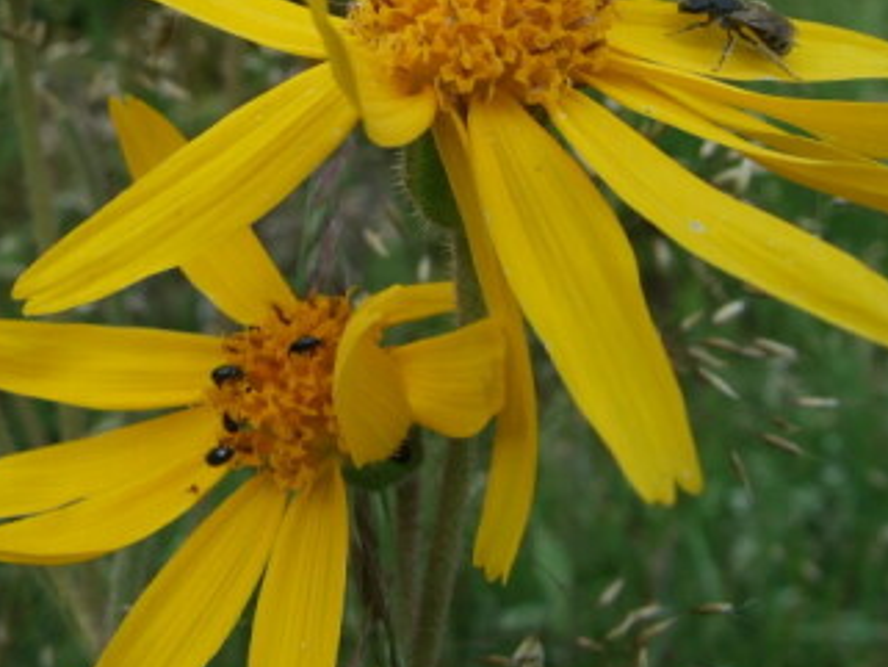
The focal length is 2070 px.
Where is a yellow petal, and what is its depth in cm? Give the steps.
Position in the image: (515, 375)
Edge pixels: (449, 114), (510, 568)
Size in the image = √((510 − 449)² + (568 − 114)²) = 458 px
True size ≈ 3.4 cm
Distance from the camera = focal length × true size ÷ size in the image = 2070 × 3.4 ÷ 458 = 15.4 cm
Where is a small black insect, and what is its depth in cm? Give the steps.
Position in the image: (742, 23)
Edge pixels: (679, 1), (795, 42)
Size in the image = √((795 − 679)² + (42 − 1)²) = 123 px
True size ≈ 1.1 cm
Distance from the camera = focal length × true size ÷ size in the image = 2070 × 1.1 ÷ 123 = 18.5 cm
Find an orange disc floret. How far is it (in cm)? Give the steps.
Position in the image: (485, 12)
Edge pixels: (352, 6), (609, 20)
Size in the image = √((609 − 352)² + (20 − 6)²) = 257 px
True size ≈ 2.2 cm
Distance from the camera = focal length × true size ÷ size in the image = 2070 × 2.2 ÷ 257 = 17.7 cm
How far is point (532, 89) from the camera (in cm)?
17.0
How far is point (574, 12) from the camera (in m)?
0.18
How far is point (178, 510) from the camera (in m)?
0.17
